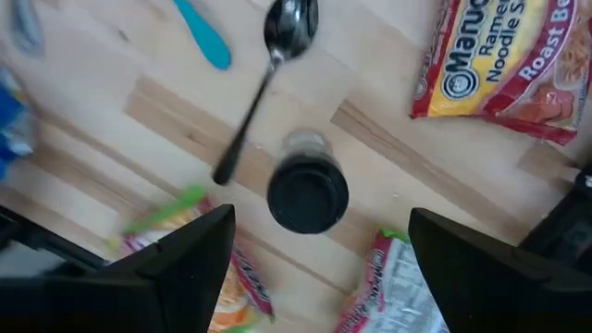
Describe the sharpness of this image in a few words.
Soft overall, blurrier toward the left

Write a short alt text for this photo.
Gripper over spoons, noodle packets and a black-topped container

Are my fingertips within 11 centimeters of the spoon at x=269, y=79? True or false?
false

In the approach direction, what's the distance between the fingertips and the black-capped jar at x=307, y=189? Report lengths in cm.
4.8 centimeters

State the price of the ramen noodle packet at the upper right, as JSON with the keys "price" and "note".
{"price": null, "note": "The photo doesn't show what the packet costs, so I can't tell."}

